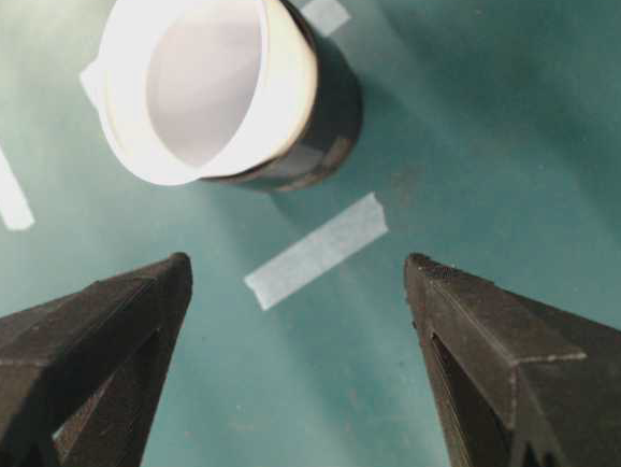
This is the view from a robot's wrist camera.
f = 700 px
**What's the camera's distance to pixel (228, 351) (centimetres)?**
33.0 centimetres

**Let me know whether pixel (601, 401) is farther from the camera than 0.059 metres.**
yep

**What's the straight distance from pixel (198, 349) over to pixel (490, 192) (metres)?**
0.154 metres

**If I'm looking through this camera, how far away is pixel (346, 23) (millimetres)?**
316 millimetres

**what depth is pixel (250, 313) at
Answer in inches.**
12.9 inches

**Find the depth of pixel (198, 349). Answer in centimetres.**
33.5 centimetres

